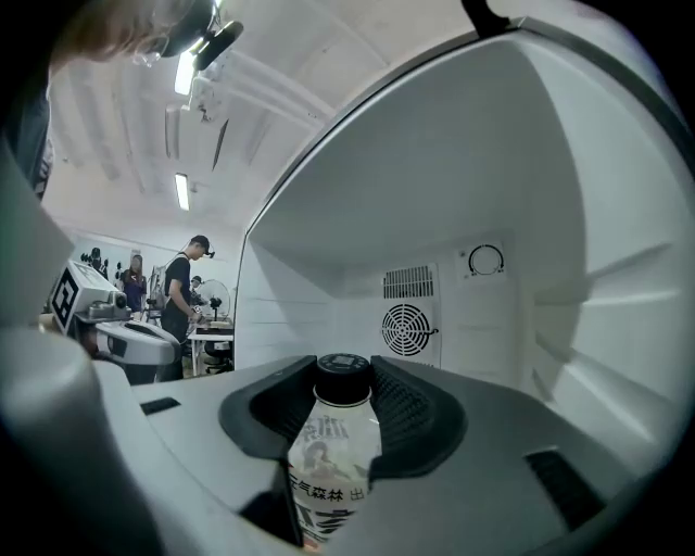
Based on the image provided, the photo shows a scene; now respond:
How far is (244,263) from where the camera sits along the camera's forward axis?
0.26m

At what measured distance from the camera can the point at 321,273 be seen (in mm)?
365

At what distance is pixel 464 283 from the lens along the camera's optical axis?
0.20m

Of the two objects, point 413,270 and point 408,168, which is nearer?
point 408,168

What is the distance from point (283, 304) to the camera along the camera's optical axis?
29.5cm

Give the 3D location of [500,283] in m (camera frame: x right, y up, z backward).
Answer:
(0.195, -0.011, -0.165)

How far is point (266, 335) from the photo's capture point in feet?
0.86

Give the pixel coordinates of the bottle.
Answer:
(331,456)

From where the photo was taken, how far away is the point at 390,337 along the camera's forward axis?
0.27 m

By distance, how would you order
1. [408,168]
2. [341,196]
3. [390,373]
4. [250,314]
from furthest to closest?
[250,314], [341,196], [408,168], [390,373]

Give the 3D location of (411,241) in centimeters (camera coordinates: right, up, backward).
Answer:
(9.3, 5.0, -22.9)

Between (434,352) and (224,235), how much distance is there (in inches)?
200.29

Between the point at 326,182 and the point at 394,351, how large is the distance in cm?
26.3

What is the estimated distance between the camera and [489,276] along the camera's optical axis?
0.18 metres

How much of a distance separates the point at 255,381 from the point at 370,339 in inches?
10.46

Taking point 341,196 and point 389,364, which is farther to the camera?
point 341,196

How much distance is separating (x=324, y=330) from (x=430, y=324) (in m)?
0.22

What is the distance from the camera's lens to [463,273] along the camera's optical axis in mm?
202
